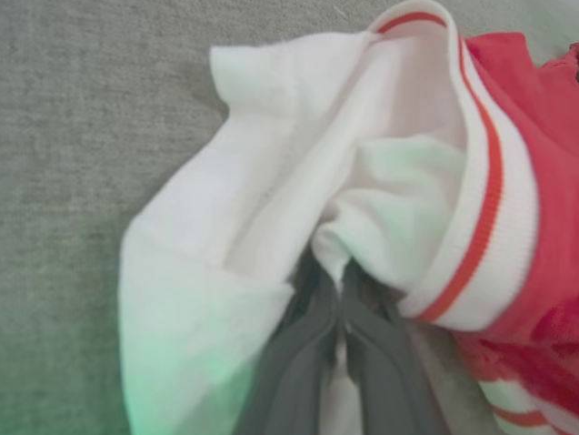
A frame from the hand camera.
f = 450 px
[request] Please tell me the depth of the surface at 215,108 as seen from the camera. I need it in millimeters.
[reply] 108 mm.
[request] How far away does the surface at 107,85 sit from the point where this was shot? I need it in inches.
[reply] 3.9 in.
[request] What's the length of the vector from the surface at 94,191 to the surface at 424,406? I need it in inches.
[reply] 2.7 in.
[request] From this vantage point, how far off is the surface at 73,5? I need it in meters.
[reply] 0.104 m.
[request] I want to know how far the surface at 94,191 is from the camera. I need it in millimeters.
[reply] 89 mm.
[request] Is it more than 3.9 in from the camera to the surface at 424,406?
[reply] No.
